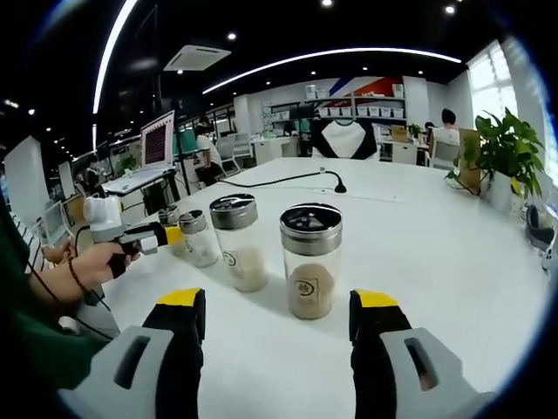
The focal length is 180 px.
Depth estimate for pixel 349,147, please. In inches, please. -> 45.1 inches
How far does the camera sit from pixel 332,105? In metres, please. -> 4.413 metres
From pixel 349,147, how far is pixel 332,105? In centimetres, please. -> 424.4 centimetres
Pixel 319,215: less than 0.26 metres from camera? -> Yes
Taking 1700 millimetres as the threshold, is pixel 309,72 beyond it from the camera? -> Yes
